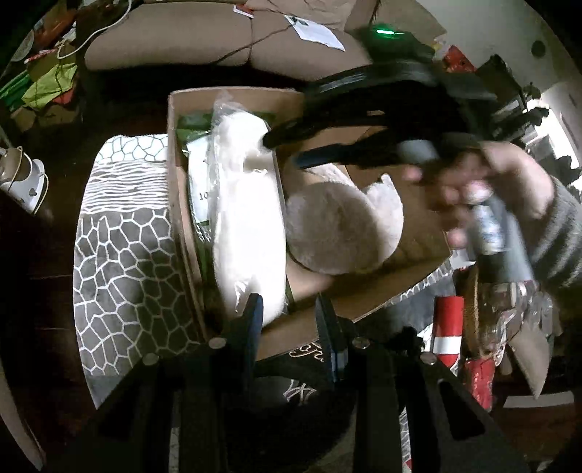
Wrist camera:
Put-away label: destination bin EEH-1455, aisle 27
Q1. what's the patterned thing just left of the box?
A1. grey and white patterned fabric

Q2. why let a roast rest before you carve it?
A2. Resting helps the meat hold on to its juices, so less runs out when you cut it.

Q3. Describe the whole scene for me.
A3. A wrist or hand-held camera looks down at an open cardboard box with a plastic-wrapped white item and a grey-and-white bundle inside. A person's hand reaches in from the right holding a blurry black device. Patterned fabric lies to the left of the box, with a brownish couch at the top and clutter around the edges.

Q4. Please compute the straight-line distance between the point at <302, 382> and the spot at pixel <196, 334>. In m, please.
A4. That's roughly 0.170 m.

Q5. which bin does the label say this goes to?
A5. EEH-1455

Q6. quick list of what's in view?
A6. open box, plastic-wrapped white item, patterned fabric, a hand, dark gripper, couch

